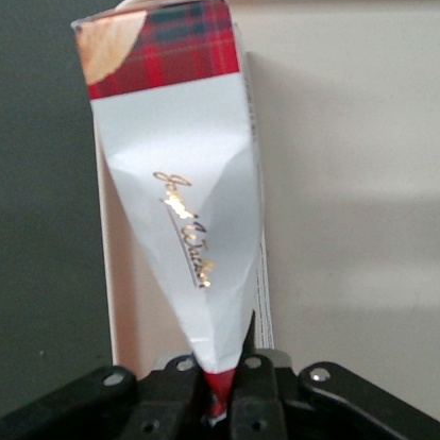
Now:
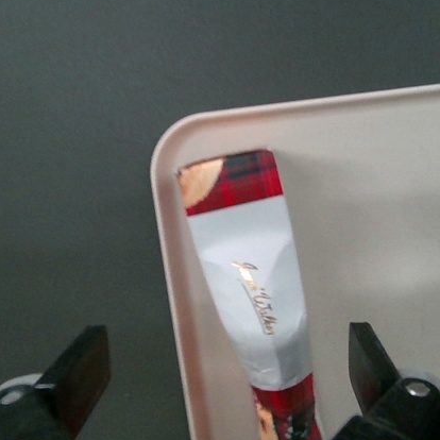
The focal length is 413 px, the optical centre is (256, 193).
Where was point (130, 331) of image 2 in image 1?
[83, 283]
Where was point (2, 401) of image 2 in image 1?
on the gripper
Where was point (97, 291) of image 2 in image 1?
[46, 234]
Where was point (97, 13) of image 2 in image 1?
out of view
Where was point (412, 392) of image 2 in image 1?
on the gripper
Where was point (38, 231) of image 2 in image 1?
out of view
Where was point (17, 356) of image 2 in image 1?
out of view
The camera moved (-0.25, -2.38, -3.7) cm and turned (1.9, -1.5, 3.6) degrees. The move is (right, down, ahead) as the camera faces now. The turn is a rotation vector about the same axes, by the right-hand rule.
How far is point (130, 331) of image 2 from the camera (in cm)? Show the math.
In image 1: (83, 283)
Lens distortion: small
Without the rotation = (83, 283) rotated by (-1.9, 1.5, -3.6) degrees = (101, 307)
Parallax in x = 101 - 130 = -29 px
Pixels from centre = 101 - 256 = -155 px
Depth = (focal length · move right - pixels from centre · move ahead) / parallax = (413 · (-0.25) - (-155) · (-3.7)) / (-29) = (-103.25 - 573.5) / (-29) = -676.75 / (-29) = 23.3 cm
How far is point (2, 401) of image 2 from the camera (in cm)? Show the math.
In image 1: it moves with the camera, so can't triangulate
Estimated depth ≈ 10.1 cm
